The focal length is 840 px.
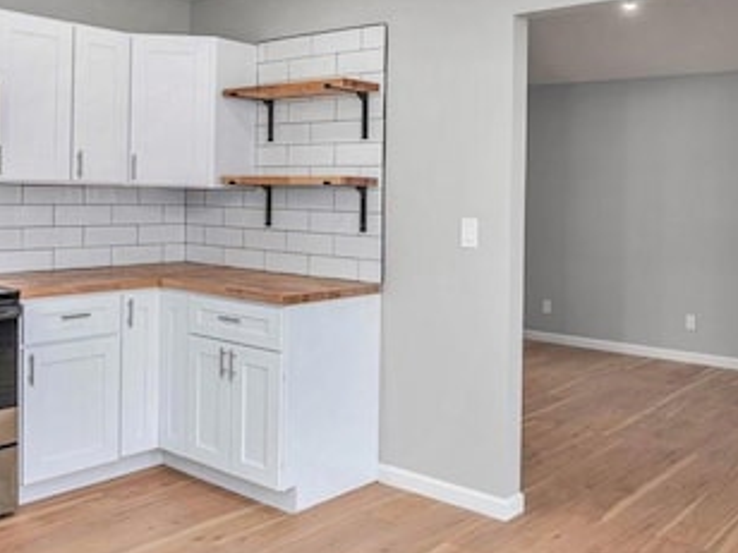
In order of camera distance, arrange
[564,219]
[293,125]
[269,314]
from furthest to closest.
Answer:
[564,219] → [293,125] → [269,314]

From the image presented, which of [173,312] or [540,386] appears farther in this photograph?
[540,386]

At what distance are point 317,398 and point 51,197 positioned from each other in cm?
175

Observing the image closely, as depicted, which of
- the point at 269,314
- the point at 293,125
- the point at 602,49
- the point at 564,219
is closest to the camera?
the point at 269,314

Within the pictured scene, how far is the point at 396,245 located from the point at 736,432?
257 centimetres

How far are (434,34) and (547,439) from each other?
2417 millimetres

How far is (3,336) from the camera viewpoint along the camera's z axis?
3.47 metres

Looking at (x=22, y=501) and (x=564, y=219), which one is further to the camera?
(x=564, y=219)

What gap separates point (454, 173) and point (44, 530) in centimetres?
224

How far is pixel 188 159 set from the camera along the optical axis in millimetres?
4304

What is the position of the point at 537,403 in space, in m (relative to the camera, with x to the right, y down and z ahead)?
(1.14, 0.83, 5.71)

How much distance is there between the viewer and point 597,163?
7.49 m

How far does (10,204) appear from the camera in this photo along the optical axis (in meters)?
4.11

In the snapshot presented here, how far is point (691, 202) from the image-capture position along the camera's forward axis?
6990 millimetres

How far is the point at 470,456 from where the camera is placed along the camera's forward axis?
3.75 m

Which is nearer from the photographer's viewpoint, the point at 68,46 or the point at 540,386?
the point at 68,46

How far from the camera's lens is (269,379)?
3.63 m

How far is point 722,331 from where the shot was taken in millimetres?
6903

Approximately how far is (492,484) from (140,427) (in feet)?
5.43

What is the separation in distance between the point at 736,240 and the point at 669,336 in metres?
1.00

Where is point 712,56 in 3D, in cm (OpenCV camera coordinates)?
(259, -167, 615)

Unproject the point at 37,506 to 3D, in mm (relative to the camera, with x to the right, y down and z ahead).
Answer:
(-1412, 967, 3696)

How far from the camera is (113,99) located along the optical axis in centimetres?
411
